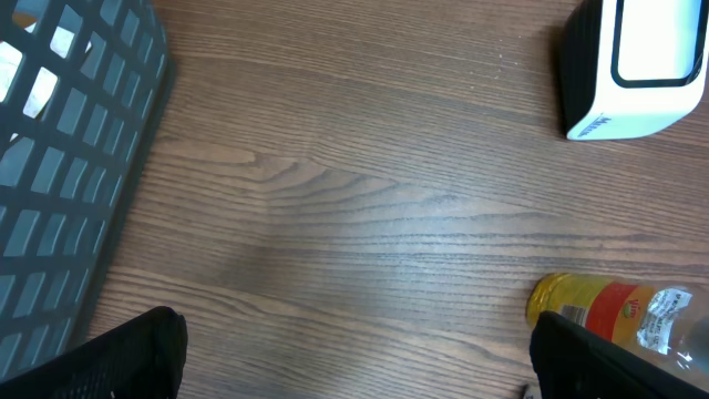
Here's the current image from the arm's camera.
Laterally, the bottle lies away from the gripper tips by 16.4 cm right.
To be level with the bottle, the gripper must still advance 8.0 cm.
